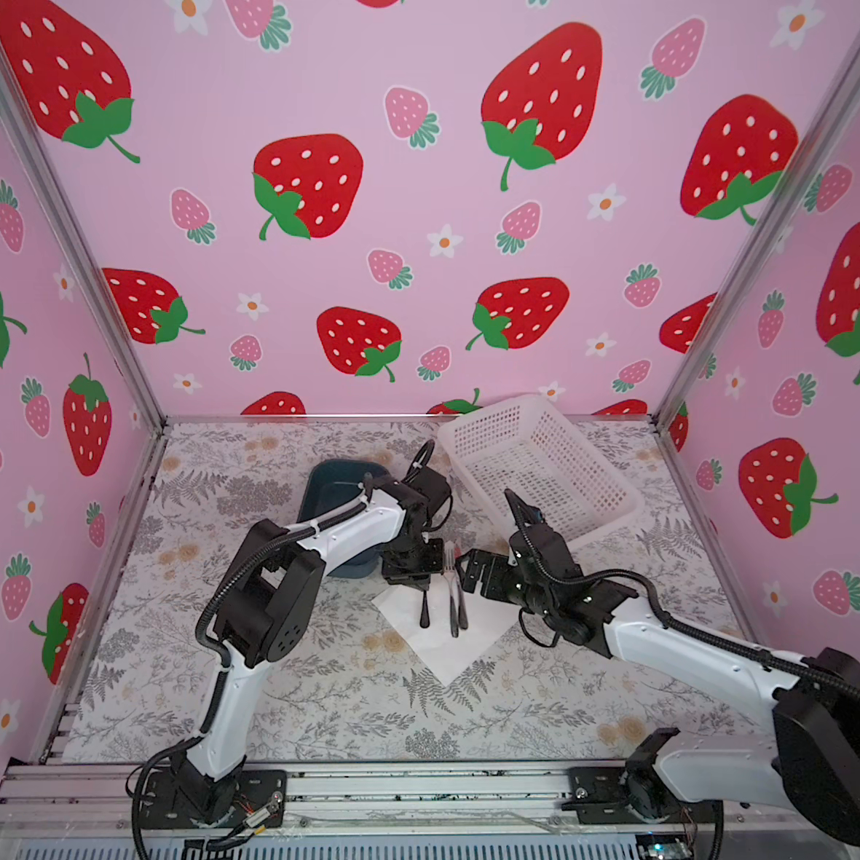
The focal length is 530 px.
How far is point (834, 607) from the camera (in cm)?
79.4
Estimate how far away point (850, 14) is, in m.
0.720
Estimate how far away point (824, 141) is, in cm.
80.2
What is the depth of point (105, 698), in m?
0.847
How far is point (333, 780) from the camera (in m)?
0.781
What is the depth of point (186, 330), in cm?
109.9
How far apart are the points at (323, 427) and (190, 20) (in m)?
0.735
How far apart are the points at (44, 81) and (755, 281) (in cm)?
121.3
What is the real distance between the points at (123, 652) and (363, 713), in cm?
41.8
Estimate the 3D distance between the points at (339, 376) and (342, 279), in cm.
23.4
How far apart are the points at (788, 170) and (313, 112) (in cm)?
76.6
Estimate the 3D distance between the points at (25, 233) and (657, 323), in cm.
115.4
